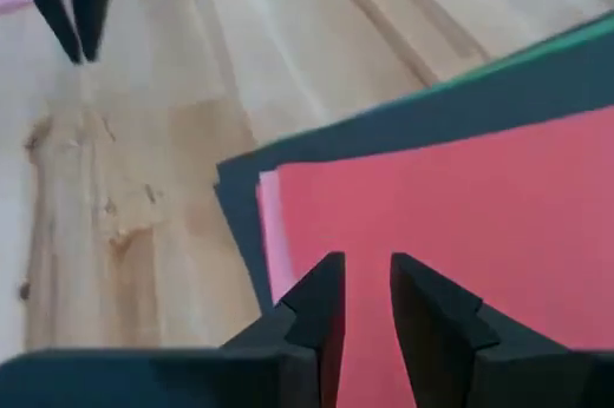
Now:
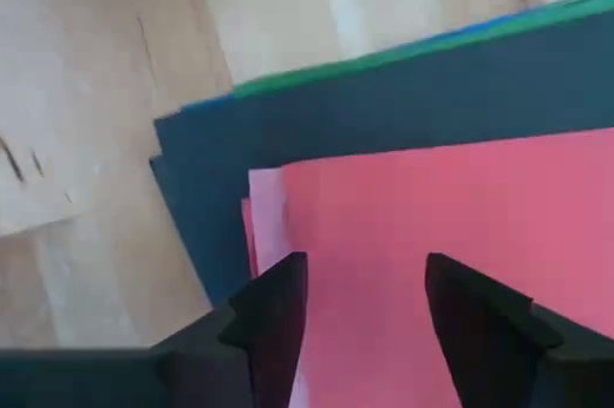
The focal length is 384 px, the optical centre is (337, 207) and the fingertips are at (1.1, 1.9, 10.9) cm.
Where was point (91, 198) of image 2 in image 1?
[183, 209]
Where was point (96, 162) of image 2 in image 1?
[188, 191]
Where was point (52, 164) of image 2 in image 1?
[167, 194]
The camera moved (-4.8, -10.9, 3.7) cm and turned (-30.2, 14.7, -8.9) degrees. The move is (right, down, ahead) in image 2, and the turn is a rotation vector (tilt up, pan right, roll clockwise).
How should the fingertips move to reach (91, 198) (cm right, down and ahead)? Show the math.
Match in image 1: (183, 209)
Lens distortion: small
With the camera's turn undone = (183, 209) rotated by (30.2, -14.7, 8.9) degrees = (26, -81)
Shift in y = -81 - 198 = -279 px
Pixels from centre = -81 - 207 = -288 px
Depth = (focal length × move down - pixels from centre × move ahead) / shift = (384 × (-10.9) - (-288) × 3.7) / (-279) = (-4185.6 - (-1065.6)) / (-279) = -3120 / (-279) = 11.2 cm
Right of the camera = (x - centre x) × depth / focal length = (91 - 337) × 11.2 / 384 = -7.2 cm
Down from the camera = (y - centre y) × depth / focal length = (198 - 207) × 11.2 / 384 = -0.3 cm
Offset = (right, down, depth) - fingertips = (-7.2, -0.3, 11.2) - (1.1, 1.9, 10.9) = (-8.3, -2.2, 0.3) cm
Between the fingers? no
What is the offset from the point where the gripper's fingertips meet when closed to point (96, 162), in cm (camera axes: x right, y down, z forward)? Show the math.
Match in image 1: (188, 191)
Lens distortion: small
With the camera's turn undone = (188, 191) rotated by (30.2, -14.7, 8.9) degrees = (30, -110)
Shift in y = -110 - 162 = -272 px
Pixels from centre = -110 - 207 = -317 px
Depth = (focal length × move down - pixels from centre × move ahead) / shift = (384 × (-10.9) - (-317) × 3.7) / (-272) = (-4185.6 - (-1172.9)) / (-272) = -3012.7 / (-272) = 11.1 cm
Right of the camera = (x - centre x) × depth / focal length = (96 - 337) × 11.1 / 384 = -7.0 cm
Down from the camera = (y - centre y) × depth / focal length = (162 - 207) × 11.1 / 384 = -1.3 cm
Offset = (right, down, depth) - fingertips = (-7.0, -1.3, 11.1) - (1.1, 1.9, 10.9) = (-8.1, -3.2, 0.2) cm
Between the fingers? no
